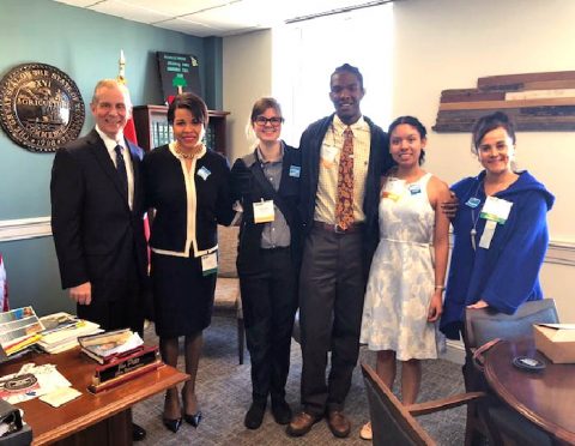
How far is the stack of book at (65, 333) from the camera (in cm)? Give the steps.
Endpoints: (37, 345), (99, 325)
Physical size ≈ 24.3 cm
Size in the image = √((99 − 37)² + (345 − 325)²) = 65 px
Focal length ≈ 480 px
Depth = focal length × physical size ÷ size in the image = 480 × 24.3 ÷ 65 = 179.4 cm
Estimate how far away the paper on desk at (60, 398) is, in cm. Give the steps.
Endpoints: (38, 398), (81, 394)
Physical size ≈ 12.7 cm
Size in the image = √((81 − 38)² + (398 − 394)²) = 43 px
Depth = focal length × physical size ÷ size in the image = 480 × 12.7 ÷ 43 = 141.8 cm
